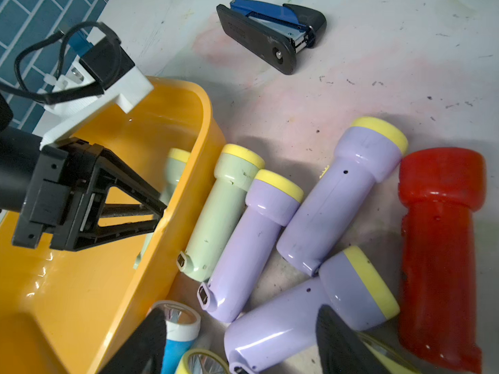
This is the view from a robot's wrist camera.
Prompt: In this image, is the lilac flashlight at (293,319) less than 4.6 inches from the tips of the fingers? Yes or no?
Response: Yes

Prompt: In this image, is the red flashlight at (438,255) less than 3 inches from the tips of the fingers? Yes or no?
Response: No

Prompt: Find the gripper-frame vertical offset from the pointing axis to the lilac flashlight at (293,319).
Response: Down by 2.4 inches

